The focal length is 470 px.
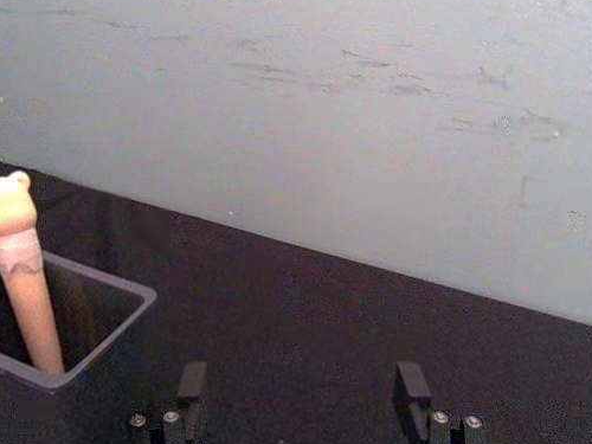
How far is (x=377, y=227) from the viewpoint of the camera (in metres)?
0.441

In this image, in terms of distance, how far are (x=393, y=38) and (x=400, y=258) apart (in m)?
0.196

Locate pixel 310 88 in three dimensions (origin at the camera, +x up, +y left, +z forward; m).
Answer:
(0.116, -0.013, 0.406)

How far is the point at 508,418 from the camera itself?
0.303 metres

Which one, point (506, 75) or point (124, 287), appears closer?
point (124, 287)

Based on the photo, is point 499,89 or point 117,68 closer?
point 499,89

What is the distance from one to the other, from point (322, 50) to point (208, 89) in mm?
114

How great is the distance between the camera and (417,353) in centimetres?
34.4

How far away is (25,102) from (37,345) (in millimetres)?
424

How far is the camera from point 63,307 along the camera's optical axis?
7.17 inches

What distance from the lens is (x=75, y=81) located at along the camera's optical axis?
1.552 ft

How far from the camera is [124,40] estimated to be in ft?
1.440

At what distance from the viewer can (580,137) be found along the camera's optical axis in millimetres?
361

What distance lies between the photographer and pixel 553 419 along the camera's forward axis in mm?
307

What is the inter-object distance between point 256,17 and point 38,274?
30.4 centimetres

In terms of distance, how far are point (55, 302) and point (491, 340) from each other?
31.6 cm

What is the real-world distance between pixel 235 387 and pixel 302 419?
47mm

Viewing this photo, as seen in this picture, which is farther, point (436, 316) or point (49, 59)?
point (49, 59)

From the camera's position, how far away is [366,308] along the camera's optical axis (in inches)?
15.06

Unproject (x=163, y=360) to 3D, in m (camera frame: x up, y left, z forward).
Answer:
(-0.093, 0.088, 0.307)

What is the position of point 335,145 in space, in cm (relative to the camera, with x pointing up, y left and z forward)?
(6.9, -3.5, 42.0)

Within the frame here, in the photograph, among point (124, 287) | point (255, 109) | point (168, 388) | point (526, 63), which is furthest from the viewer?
point (255, 109)

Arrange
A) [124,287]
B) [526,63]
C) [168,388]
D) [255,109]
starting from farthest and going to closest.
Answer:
[255,109] → [526,63] → [168,388] → [124,287]
